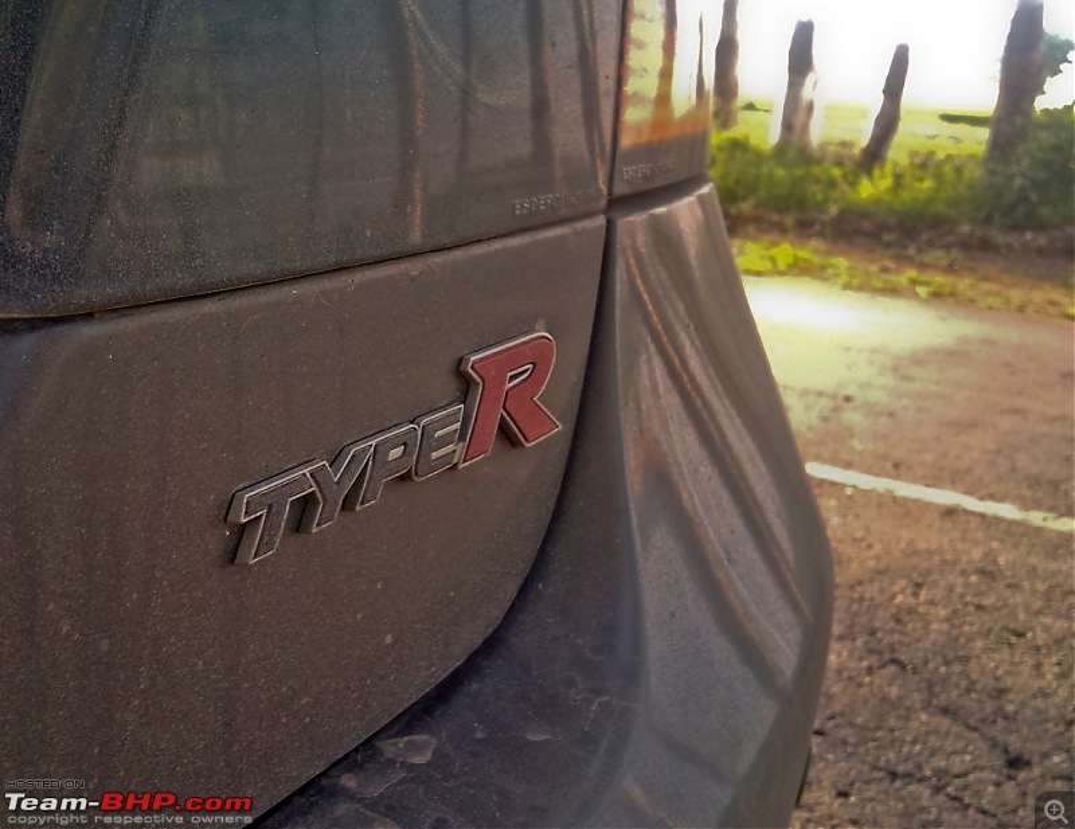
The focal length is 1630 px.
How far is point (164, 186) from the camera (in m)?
0.52
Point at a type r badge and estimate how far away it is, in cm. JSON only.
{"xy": [406, 448], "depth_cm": 53.7}
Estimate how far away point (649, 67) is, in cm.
55.1
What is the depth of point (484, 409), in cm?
54.2
